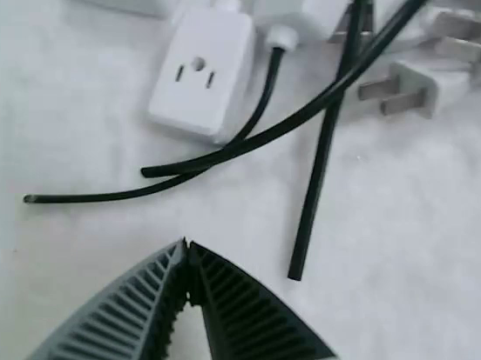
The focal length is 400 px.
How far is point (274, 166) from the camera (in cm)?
13.3
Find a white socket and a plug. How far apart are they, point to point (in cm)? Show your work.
White socket: at (202, 75), depth ≈ 12.5 cm
Plug: at (419, 88), depth ≈ 11.6 cm
Difference across the image ≈ 6.4 cm
Depth difference = 12.5 − 11.6 = 0.9 cm
Total distance = √(difference across the image² + depth difference²) = √(6.4² + 0.9²) = 6.5 cm
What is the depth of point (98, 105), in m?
0.150
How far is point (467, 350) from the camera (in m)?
0.114
